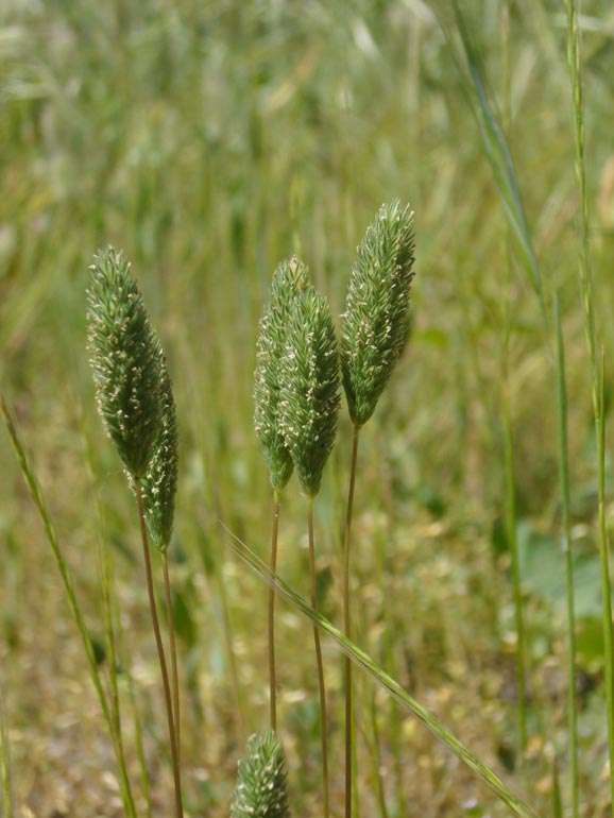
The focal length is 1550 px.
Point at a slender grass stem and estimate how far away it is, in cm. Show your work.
Pixel: (516, 574)
Endpoints: (507, 386), (523, 762)
Span in pixels = √((523 − 507)² + (762 − 386)²) = 376 px
True span ≈ 10.2 cm
Depth = focal length × true span / span in pixels = 1550 × 10.2 / 376 = 42.0 cm
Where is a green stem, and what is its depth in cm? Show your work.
Pixel: (607, 586)
Endpoints: (603, 363), (613, 813)
Span in pixels = √((613 − 603)² + (813 − 363)²) = 450 px
True span ≈ 9.7 cm
Depth = focal length × true span / span in pixels = 1550 × 9.7 / 450 = 33.4 cm
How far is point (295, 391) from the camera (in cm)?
32.0
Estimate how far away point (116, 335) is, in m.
0.312
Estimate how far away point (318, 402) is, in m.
0.319
